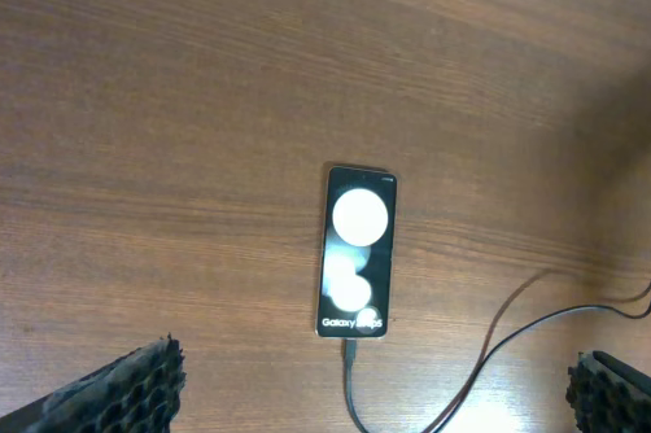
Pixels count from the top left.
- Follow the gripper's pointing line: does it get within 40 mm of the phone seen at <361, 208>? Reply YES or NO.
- NO
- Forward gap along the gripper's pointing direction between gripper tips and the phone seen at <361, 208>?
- About 0.31 m along the axis.
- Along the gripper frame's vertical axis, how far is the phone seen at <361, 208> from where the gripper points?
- It's 0.10 m down.
